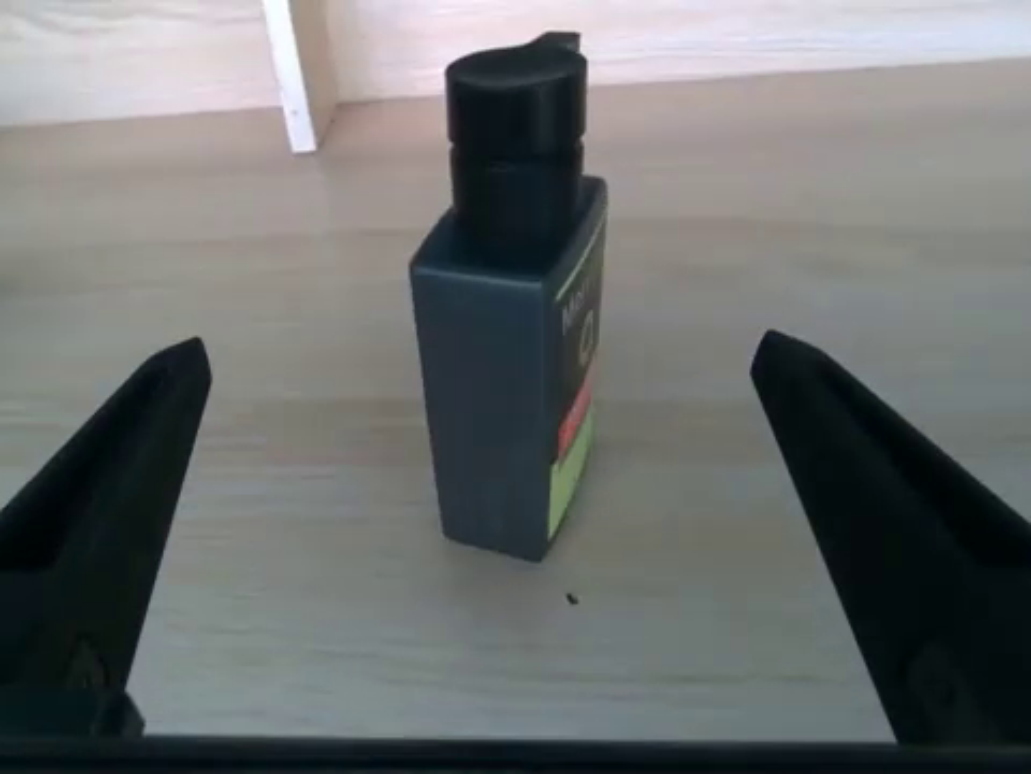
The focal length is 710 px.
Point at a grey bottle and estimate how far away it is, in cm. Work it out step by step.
Position in the image: (501, 409)
Edges: (490, 549), (520, 47)
Span in pixels = √((520 - 490)² + (549 - 47)²) = 503 px
Physical span ≈ 14.0 cm
Distance from the camera = focal length · physical span / span in pixels = 710 · 14.0 / 503 = 19.8 cm
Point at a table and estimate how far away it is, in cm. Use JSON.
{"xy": [828, 194], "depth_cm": 35.6}
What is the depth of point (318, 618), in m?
0.208
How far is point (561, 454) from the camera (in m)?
0.199
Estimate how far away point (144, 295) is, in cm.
34.9
